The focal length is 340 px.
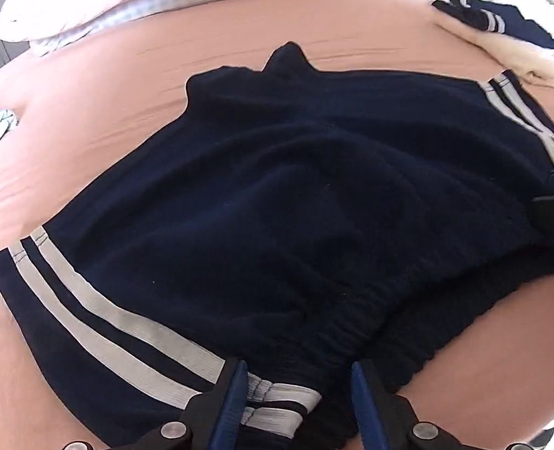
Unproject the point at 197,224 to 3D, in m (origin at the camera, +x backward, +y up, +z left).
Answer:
(-0.187, 0.001, 0.045)

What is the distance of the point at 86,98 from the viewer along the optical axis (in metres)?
0.376

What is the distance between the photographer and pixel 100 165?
253mm

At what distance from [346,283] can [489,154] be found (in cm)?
15.1

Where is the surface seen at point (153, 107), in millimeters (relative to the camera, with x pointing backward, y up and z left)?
(-308, 120, 123)

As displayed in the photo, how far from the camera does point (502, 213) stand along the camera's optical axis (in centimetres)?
18.0

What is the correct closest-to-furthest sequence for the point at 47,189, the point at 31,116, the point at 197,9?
the point at 47,189, the point at 31,116, the point at 197,9

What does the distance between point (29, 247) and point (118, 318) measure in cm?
12.8

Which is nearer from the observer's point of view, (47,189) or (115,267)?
(115,267)

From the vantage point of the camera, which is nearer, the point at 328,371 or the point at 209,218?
the point at 328,371

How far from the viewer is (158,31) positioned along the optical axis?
0.522m

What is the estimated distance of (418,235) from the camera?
0.567 feet

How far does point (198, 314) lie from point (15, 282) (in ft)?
0.532

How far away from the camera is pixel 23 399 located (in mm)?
135

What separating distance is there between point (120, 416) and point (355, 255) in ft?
0.449

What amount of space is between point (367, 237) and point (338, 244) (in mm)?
17

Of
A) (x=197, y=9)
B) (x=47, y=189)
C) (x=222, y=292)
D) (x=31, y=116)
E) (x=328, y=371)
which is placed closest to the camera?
(x=328, y=371)

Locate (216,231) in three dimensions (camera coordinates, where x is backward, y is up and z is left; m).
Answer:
(-0.180, -0.003, 0.033)

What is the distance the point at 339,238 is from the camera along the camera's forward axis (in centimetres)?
17.4

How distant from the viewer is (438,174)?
0.646 feet

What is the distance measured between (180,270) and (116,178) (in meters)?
0.111

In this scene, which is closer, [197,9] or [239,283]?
[239,283]

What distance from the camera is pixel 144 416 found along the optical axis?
115 millimetres
